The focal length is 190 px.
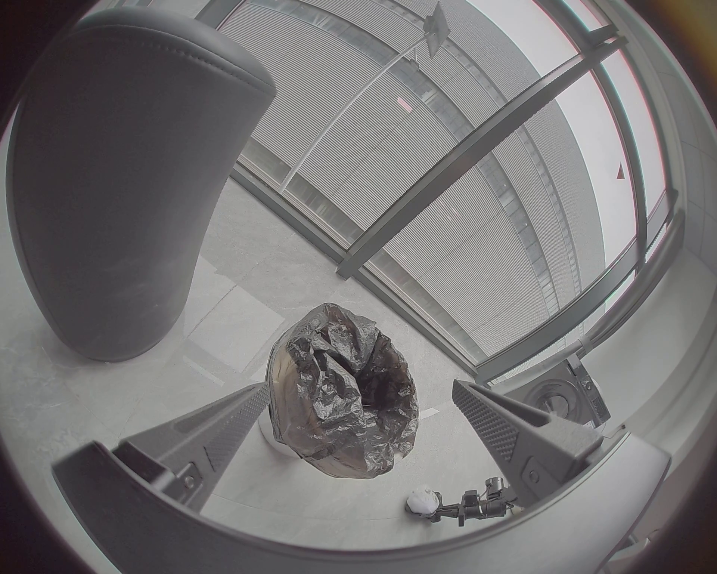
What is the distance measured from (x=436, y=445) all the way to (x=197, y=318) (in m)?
0.93

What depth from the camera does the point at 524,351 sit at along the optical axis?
1.22 meters

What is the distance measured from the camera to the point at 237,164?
77.3cm

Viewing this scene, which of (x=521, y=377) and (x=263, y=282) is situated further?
(x=521, y=377)

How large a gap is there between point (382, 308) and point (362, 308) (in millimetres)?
178

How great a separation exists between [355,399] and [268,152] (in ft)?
3.40

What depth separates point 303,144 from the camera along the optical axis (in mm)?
729

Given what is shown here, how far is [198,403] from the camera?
261mm

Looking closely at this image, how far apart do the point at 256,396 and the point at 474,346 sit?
1645mm

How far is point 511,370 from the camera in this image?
129.9 centimetres

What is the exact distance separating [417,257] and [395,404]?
31.33 inches

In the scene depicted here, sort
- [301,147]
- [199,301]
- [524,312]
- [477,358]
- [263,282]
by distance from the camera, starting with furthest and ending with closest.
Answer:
[477,358] > [524,312] > [301,147] > [263,282] > [199,301]

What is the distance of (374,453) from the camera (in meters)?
0.20

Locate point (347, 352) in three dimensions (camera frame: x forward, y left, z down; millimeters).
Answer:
(270, 18, 94)

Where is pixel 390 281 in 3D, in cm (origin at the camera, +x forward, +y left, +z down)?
(108.9, -17.5, -3.2)

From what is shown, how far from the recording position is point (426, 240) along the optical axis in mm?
915

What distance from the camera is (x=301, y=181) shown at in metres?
0.83

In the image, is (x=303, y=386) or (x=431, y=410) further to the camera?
(x=431, y=410)

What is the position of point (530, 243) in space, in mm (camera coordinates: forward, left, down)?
(846, -950, -243)

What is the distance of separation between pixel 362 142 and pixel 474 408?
92.8cm

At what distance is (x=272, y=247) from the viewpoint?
2.287 feet

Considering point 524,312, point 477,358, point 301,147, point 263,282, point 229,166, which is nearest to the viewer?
point 229,166

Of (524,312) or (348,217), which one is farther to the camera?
(524,312)
